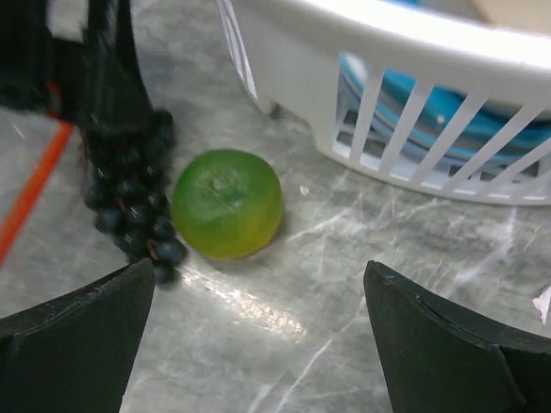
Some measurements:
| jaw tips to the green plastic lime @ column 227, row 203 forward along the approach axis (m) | 0.072 |
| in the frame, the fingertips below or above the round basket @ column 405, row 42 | below |
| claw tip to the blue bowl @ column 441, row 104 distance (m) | 0.136 |
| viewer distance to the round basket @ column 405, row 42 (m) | 0.130 |
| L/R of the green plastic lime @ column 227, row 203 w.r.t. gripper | left |
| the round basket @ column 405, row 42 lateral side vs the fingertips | right |
